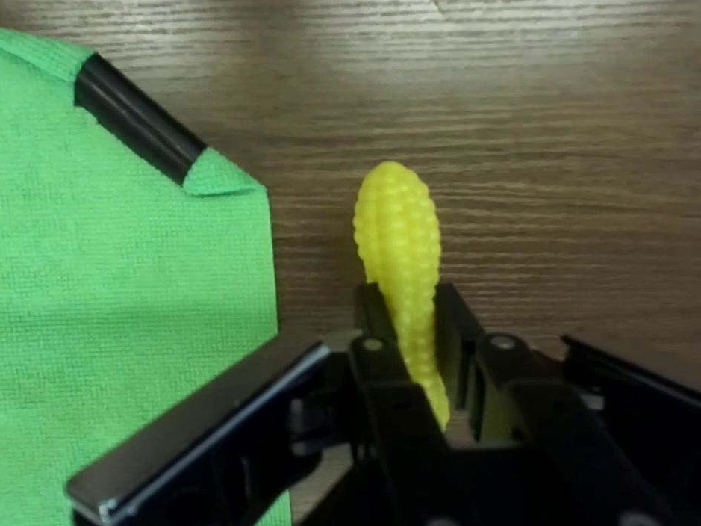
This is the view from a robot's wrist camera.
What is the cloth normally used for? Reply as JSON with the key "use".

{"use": "wiping and drying surfaces"}

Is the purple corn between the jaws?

The corn between the jaws is yellow, not purple.

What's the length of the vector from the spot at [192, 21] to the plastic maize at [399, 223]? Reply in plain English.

Straight line: 110 mm.

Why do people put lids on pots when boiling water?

A lid traps heat so the water boils faster.

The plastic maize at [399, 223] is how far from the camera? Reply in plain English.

166 mm, roughly.

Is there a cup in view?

No, there's no cup.

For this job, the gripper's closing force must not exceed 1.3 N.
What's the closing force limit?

The closing force limit is 1.3 N.

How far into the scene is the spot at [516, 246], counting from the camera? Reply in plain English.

223 mm or so.

